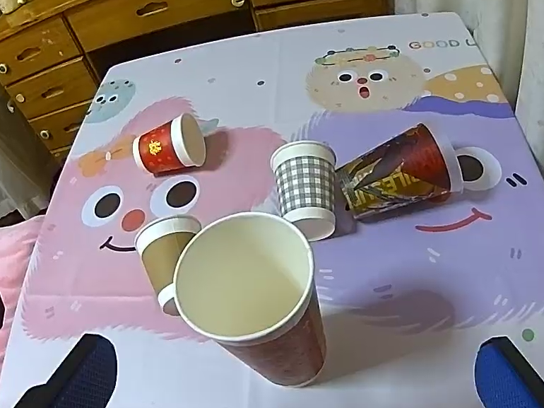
[request] Find the small red cup and give the pixel.
[reply] 170,146
[request] Point to a grey checked cup.
[reply] 304,189
[request] I want to know how far the large red cup seen at 257,295 is from the camera.
[reply] 11.7 inches.
[request] Find a cartoon tablecloth and give the pixel.
[reply] 420,372
